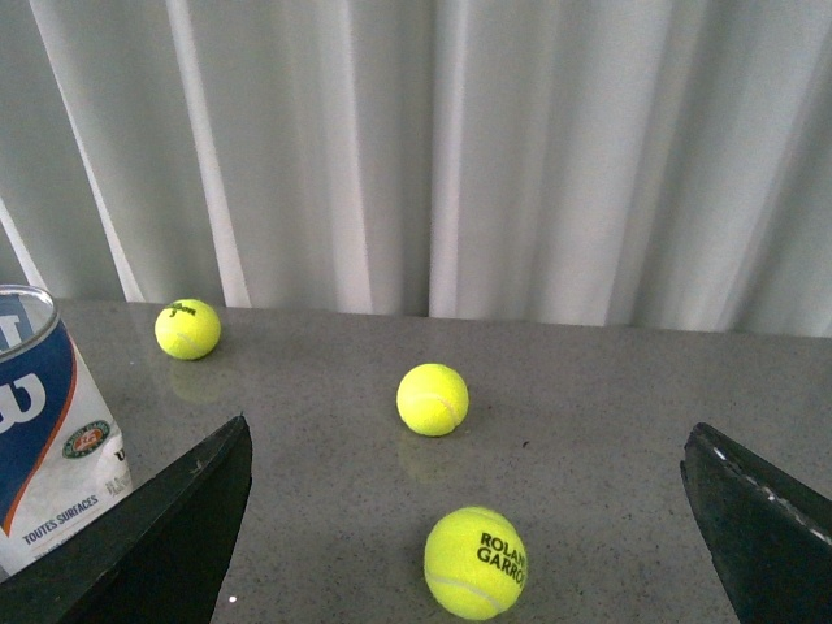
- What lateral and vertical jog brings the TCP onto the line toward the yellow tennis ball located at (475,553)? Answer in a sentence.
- In the plane normal to the approach direction, the tool must move to align with the yellow tennis ball located at (475,553) by 2.8cm right and 21.4cm down.
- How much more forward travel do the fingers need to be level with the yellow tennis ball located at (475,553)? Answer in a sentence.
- Along the tool axis, the yellow tennis ball located at (475,553) sits beyond the tool tip by 12.7cm.
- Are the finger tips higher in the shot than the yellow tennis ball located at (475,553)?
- Yes.
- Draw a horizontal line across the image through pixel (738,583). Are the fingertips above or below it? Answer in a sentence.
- In the image, the fingertips are above pixel (738,583).
